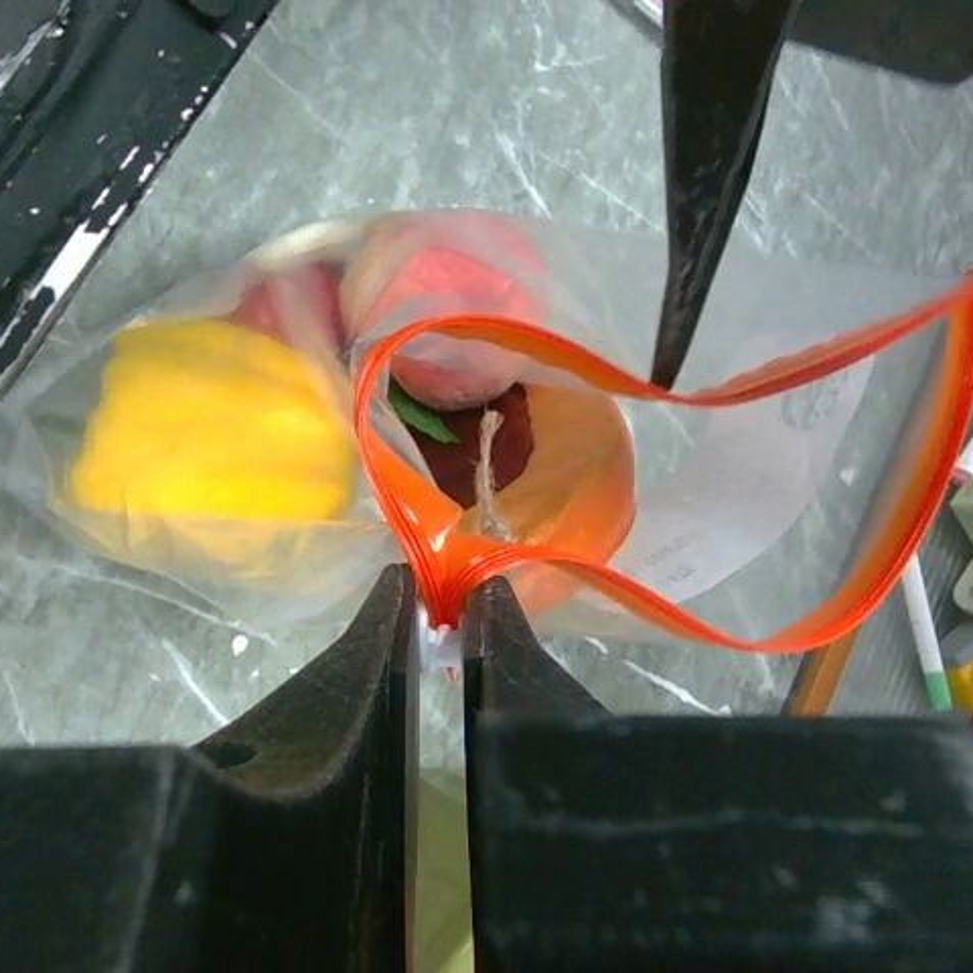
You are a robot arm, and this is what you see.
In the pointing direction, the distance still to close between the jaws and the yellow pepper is 9.6 centimetres.
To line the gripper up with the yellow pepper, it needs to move 7.7 centimetres to the left.
